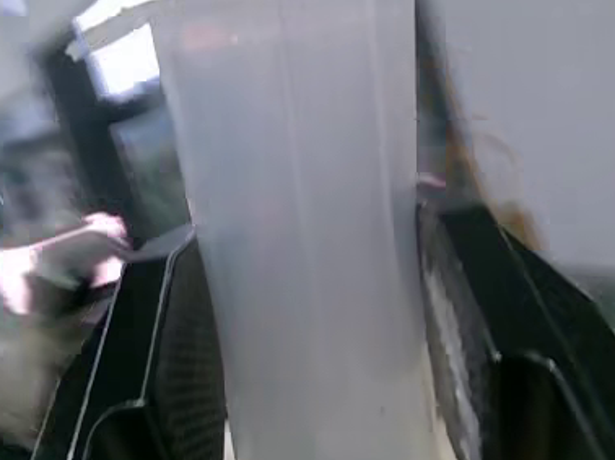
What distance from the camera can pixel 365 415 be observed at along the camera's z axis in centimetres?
9.8

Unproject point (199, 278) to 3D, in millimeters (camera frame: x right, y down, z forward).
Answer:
(-15, 7, 87)

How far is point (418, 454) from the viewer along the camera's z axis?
0.103 meters

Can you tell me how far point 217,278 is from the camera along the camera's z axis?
0.089 meters

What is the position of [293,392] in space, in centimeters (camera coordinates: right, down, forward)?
(-0.2, 2.4, 9.5)

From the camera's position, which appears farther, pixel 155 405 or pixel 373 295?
pixel 373 295

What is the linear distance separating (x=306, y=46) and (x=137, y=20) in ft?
0.071

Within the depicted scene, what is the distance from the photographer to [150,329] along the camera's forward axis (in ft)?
0.228

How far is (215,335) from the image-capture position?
91mm

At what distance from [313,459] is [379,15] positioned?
0.213 ft

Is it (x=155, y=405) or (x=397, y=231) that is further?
(x=397, y=231)

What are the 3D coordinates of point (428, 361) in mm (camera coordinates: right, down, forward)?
(18, 20, 99)

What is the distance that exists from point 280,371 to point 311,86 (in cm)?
4.1

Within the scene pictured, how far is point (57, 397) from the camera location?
0.065 metres

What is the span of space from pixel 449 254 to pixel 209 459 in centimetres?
3.7

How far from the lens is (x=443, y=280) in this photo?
83mm

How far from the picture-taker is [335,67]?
0.264ft

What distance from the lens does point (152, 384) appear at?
0.064m

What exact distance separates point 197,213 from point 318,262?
0.018 m
